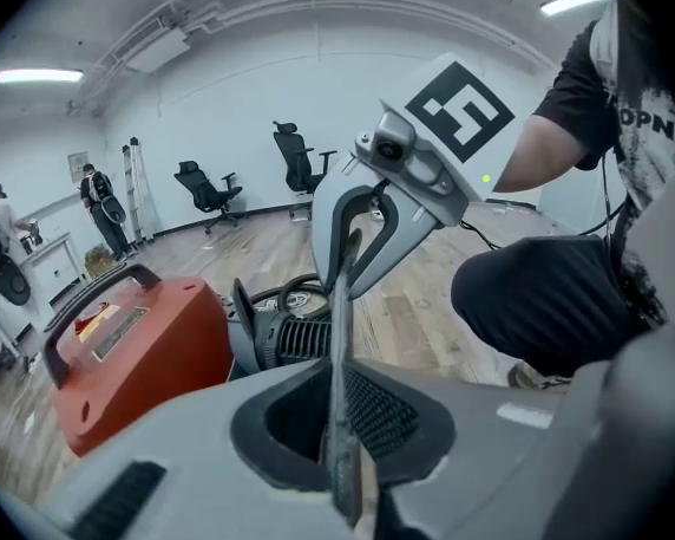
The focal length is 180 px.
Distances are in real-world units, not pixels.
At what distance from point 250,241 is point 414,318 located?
1.506 meters

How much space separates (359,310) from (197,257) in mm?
1559

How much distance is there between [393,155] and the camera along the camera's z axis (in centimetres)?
10.8

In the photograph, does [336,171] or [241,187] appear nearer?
[336,171]

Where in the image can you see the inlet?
[296, 339]

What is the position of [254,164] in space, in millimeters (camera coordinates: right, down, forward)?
(-1210, -1555, 2267)

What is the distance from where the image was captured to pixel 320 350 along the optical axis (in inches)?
5.36

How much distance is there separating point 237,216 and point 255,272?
207.5 cm

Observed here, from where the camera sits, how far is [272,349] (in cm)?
13.4

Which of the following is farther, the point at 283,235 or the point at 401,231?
the point at 283,235

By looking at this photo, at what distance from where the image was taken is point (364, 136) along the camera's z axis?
11.3cm

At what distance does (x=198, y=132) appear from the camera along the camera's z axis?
1.907m

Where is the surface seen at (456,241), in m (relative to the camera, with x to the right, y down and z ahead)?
(0.915, -0.221, 1.237)

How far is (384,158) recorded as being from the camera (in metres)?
0.115

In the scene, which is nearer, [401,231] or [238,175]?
[401,231]

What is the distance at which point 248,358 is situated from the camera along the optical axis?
0.134 m

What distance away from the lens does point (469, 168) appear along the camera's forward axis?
9.1 centimetres

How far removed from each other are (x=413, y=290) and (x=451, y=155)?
0.774m

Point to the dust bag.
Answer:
(338, 363)
